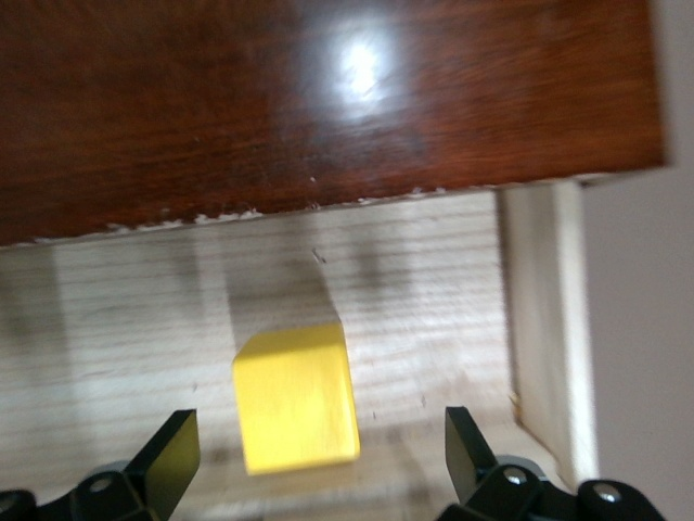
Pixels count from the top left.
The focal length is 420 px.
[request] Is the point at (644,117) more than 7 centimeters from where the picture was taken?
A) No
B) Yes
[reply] B
